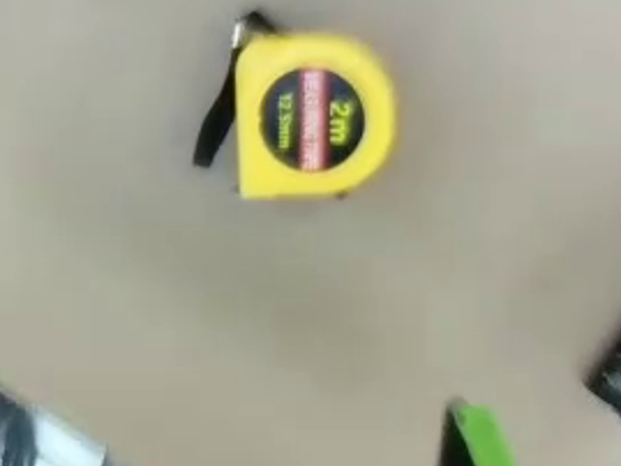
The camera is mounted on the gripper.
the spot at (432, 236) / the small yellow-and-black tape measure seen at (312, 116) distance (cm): 7.3
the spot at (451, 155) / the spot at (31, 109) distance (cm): 17.1
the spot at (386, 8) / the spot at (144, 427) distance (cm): 20.9
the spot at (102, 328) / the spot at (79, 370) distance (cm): 2.4
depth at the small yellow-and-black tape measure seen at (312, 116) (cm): 30.2
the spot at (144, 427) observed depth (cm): 36.5
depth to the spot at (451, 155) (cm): 32.6
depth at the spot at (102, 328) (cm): 35.3
